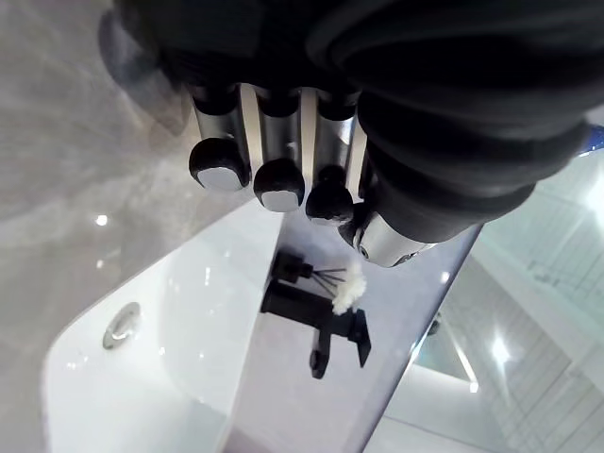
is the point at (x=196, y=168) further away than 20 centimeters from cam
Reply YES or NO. NO
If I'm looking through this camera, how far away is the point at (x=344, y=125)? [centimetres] 10.4
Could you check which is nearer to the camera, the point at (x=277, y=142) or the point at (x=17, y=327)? point at (x=277, y=142)
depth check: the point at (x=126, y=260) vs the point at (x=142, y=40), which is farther point at (x=126, y=260)
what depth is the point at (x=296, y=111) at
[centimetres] 10.1
